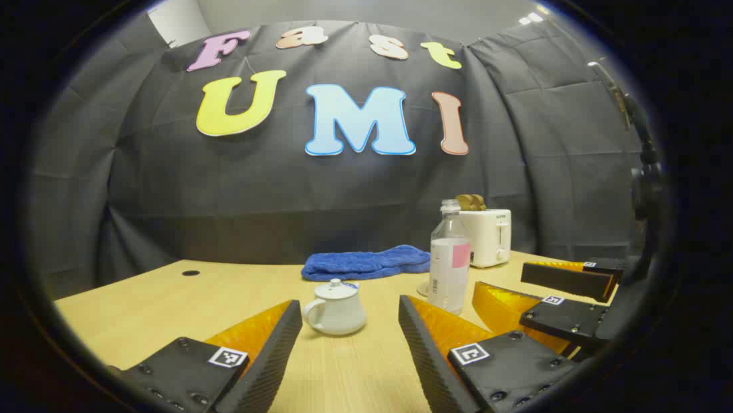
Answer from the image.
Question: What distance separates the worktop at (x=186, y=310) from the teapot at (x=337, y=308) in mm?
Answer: 281mm

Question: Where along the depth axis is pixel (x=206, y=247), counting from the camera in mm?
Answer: 572mm

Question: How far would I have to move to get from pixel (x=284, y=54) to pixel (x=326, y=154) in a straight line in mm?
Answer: 610mm

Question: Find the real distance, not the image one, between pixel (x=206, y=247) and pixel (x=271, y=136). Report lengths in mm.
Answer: 491mm

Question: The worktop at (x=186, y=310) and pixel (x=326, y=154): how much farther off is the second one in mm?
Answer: 428mm

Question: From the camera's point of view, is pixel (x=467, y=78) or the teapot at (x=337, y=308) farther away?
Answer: Pixel (x=467, y=78)

